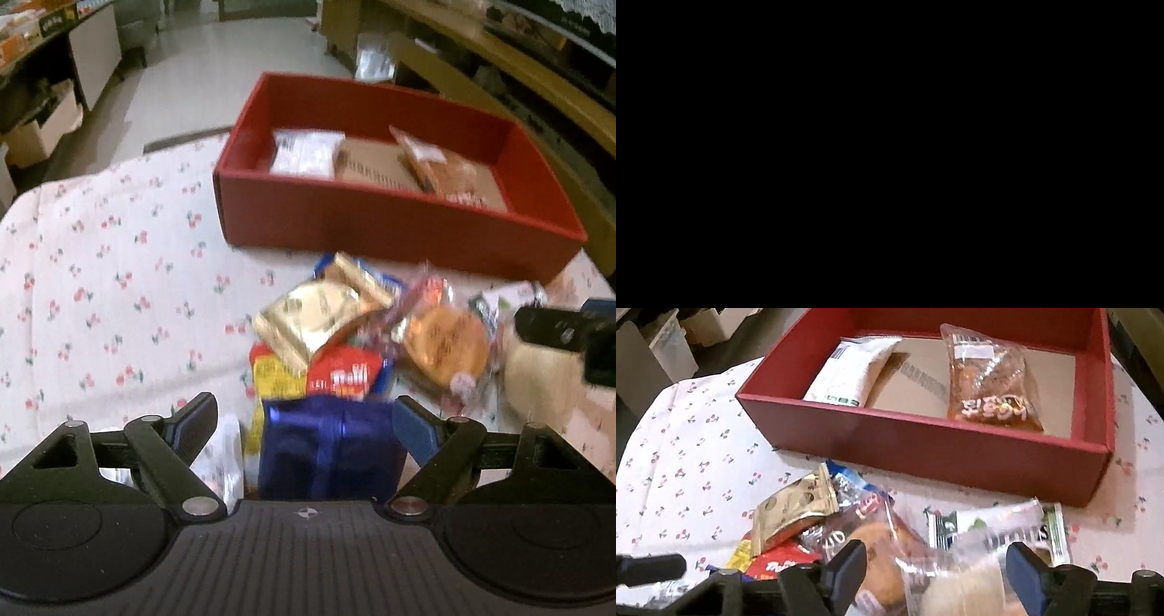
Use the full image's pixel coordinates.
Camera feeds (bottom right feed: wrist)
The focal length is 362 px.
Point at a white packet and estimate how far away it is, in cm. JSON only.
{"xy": [853, 366], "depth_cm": 32.3}
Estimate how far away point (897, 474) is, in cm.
27.9
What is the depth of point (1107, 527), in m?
0.233
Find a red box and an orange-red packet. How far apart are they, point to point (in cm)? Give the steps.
Red box: pixel (932, 442), depth ≈ 23.1 cm
Orange-red packet: pixel (991, 380), depth ≈ 28.7 cm
Gap in the image plane ≈ 7.3 cm
Depth gap = 28.7 - 23.1 = 5.6 cm
Total distance = √(gap in the image plane² + depth gap²) = √(7.3² + 5.6²) = 9.2 cm
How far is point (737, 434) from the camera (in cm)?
33.5
